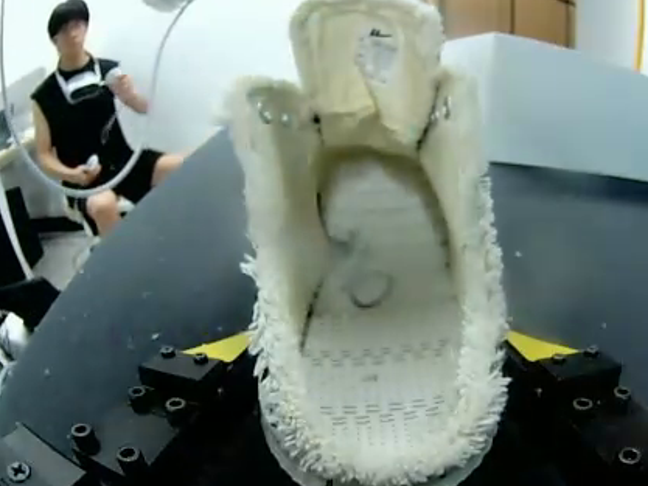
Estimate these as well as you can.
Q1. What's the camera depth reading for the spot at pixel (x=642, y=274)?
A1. 137 millimeters

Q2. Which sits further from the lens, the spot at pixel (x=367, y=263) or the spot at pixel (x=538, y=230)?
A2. the spot at pixel (x=538, y=230)

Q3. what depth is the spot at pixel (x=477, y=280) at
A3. 82 millimeters

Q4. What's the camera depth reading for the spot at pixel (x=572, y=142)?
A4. 280 millimeters

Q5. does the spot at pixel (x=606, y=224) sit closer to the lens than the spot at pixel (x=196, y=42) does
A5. yes

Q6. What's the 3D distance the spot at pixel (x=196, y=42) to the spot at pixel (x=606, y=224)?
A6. 1726 millimeters

